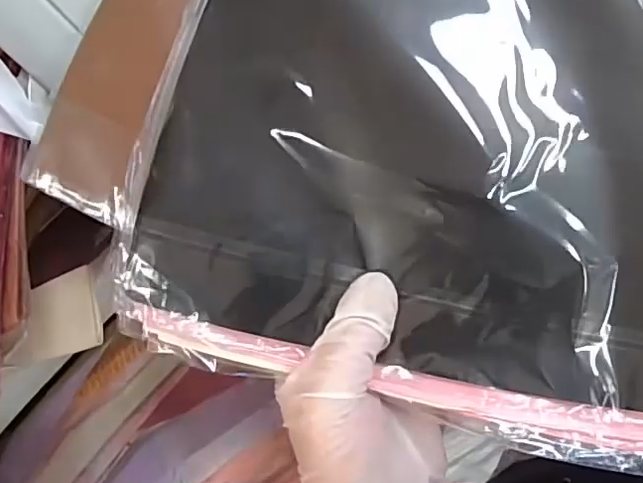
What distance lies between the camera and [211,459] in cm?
59.4

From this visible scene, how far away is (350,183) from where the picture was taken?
25.4 cm

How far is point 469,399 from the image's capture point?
0.809ft

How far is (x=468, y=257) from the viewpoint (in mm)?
247

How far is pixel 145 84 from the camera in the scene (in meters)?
0.285

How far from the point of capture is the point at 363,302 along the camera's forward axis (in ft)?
0.793

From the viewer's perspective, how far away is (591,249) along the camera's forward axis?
0.234 metres

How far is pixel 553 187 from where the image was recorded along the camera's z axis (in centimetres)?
23.8
